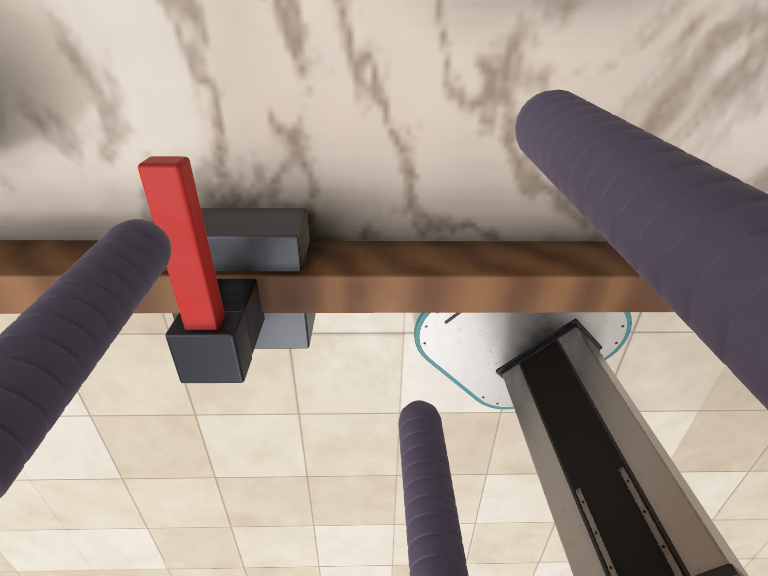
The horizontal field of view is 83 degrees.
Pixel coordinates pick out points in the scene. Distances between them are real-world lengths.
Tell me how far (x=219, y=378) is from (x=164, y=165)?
4.64 inches

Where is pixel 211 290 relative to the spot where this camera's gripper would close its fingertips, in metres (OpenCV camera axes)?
(-0.082, 0.005, 0.078)

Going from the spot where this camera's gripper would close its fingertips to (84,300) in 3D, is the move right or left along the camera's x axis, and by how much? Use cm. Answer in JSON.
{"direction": "left", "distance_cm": 5.8}

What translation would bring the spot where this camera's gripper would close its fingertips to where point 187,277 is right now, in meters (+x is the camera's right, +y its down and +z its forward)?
(-0.090, -0.001, 0.071)

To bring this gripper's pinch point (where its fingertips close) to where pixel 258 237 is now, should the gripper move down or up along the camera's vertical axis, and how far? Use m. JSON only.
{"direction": "up", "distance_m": 0.026}

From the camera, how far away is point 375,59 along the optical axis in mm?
253

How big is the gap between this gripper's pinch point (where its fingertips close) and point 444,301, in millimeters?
152

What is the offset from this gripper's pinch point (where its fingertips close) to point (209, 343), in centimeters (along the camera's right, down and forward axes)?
(-8.7, 3.3, 8.8)

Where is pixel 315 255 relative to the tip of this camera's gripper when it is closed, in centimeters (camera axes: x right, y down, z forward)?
(-4.1, -1.8, 15.4)

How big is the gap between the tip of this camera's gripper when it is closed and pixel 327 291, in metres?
0.14

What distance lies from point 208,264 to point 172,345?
0.165 feet

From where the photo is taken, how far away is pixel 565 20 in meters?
0.24

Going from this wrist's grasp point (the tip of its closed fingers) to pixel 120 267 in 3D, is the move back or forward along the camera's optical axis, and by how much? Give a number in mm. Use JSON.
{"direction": "back", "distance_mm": 37}

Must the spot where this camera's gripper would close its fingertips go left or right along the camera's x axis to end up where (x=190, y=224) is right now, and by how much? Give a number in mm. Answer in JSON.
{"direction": "left", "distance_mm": 82}

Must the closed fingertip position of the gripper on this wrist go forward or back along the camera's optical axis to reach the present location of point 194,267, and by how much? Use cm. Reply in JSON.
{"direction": "forward", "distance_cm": 6.8}

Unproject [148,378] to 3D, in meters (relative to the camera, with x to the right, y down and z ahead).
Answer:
(-0.858, 0.330, 1.589)

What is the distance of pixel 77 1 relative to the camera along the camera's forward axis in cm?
23.5

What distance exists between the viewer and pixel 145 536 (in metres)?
2.15

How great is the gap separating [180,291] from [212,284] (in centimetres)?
1.5

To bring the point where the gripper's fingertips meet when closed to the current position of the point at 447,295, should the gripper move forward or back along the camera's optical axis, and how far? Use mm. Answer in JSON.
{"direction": "forward", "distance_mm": 142}
